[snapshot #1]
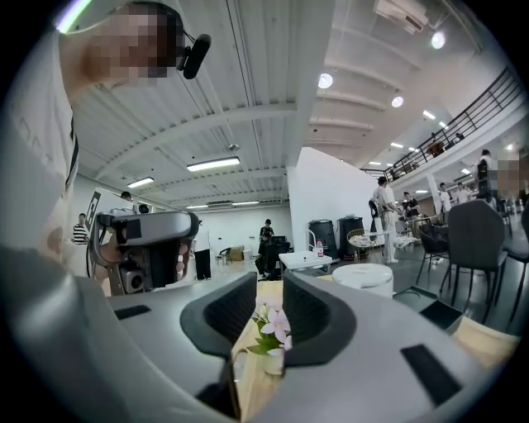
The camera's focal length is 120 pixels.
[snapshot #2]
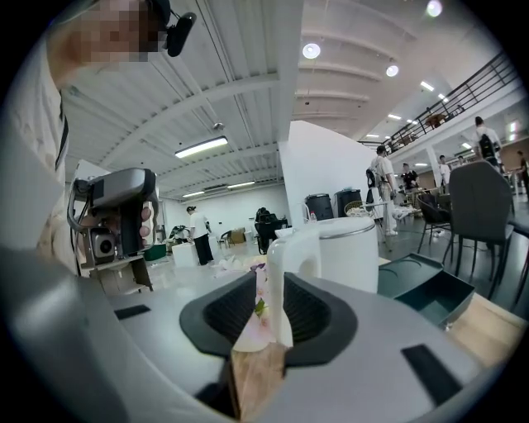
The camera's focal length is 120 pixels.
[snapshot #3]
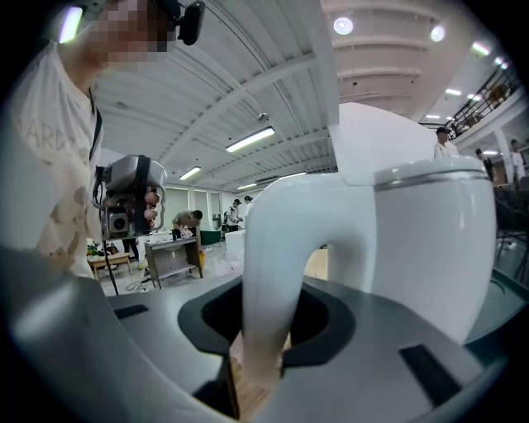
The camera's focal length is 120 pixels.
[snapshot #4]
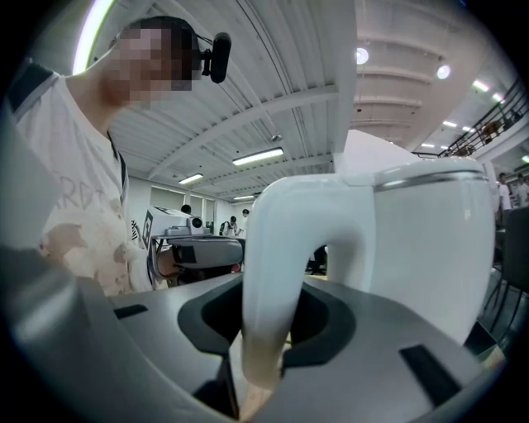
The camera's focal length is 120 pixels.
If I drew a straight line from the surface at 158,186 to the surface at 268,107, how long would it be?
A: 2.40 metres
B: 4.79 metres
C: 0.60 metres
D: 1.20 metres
B
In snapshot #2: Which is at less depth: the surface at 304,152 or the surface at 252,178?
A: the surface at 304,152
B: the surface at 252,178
A
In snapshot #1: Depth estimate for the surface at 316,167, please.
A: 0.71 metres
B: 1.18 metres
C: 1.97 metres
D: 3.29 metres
D
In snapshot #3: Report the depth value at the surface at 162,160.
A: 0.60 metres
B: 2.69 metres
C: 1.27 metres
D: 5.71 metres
B
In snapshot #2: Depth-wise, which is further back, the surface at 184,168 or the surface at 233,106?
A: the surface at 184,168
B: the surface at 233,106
A
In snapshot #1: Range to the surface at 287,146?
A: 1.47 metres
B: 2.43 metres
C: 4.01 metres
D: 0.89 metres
B
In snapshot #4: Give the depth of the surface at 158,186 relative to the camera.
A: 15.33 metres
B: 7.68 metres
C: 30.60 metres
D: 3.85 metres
D
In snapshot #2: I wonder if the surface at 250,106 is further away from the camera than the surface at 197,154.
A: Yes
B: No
B
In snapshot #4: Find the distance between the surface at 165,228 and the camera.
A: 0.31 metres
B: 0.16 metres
B
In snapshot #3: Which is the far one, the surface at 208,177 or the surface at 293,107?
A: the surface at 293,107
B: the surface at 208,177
B
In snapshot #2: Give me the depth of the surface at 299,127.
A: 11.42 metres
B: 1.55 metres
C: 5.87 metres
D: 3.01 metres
D
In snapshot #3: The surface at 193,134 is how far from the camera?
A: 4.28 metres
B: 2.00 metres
B
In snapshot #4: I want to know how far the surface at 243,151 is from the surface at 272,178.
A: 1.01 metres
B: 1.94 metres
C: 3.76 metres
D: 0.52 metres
B
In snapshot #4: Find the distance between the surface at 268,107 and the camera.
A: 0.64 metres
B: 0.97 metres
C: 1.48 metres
C
